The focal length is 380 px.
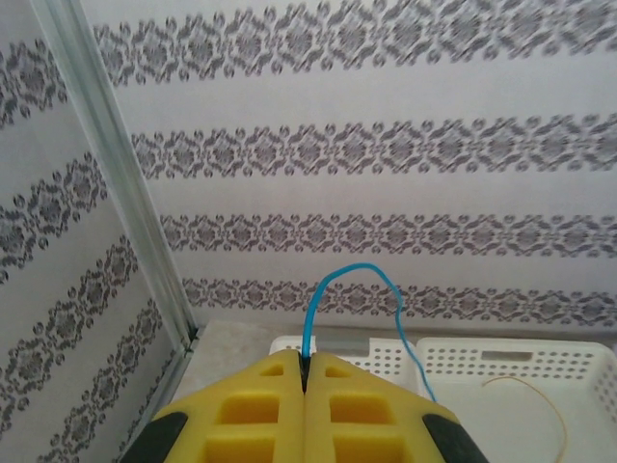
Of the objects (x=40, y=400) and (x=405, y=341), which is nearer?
(x=40, y=400)

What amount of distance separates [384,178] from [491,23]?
8.16 inches

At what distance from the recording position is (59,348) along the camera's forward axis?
0.461m

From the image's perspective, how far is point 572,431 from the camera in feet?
1.621

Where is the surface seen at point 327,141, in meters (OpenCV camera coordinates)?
(0.033, -0.121, 0.494)

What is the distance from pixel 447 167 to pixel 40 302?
52.1 cm

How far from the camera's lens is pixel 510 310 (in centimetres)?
60.1

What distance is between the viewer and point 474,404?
1.766 feet

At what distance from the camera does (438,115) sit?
45.4 centimetres

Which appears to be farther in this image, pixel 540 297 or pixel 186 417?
pixel 540 297

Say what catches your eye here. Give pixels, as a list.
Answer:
- blue wire [337,272]

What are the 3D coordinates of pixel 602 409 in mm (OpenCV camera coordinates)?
(404, 235, 506)

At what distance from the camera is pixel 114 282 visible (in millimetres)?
559

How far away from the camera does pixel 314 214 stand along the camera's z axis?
56.1cm

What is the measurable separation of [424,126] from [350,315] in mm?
347

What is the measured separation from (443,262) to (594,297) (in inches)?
9.06

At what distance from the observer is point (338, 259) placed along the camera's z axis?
60.1 cm

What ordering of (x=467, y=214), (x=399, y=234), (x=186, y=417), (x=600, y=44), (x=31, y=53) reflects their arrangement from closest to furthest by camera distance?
(x=186, y=417), (x=600, y=44), (x=31, y=53), (x=467, y=214), (x=399, y=234)
